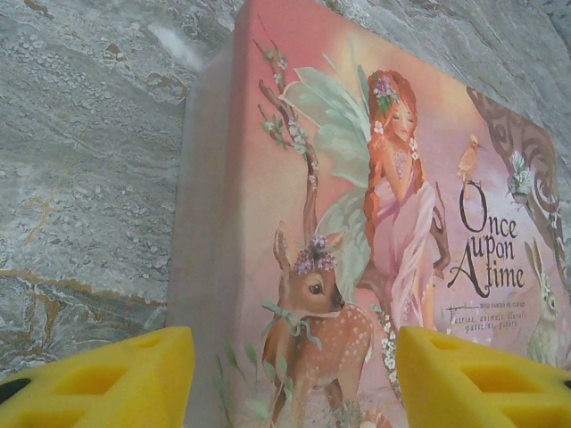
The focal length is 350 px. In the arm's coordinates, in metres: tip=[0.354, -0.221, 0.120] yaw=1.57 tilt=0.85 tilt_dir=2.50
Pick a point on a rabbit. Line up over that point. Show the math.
Rabbit: at (542, 347)
Spot straight below the gripper: (264, 338)
Gap right in the picture ~ 0.187 m
Gap up in the picture ~ -0.021 m
Picture right, in the arm's axes = (cos(yaw), sin(yaw)) = (cos(1.57), sin(1.57)) = (0.001, 1.000)
Picture up, in the arm's axes = (-sin(yaw), cos(yaw)) = (-1.000, 0.001)
Move = gap right * picture right + gap up * picture up = 0.187 * (0.001, 1.000) + (-0.021) * (-1.000, 0.001) = (0.021, 0.187) m
Target = tip + move = (0.354, -0.221) + (0.021, 0.187) = (0.375, -0.034) m
Length of the move = sqrt(0.021**2 + 0.187**2) = 0.188 m
Lined up to begin with (within 0.02 m)? 0.188 >= 0.02, so no
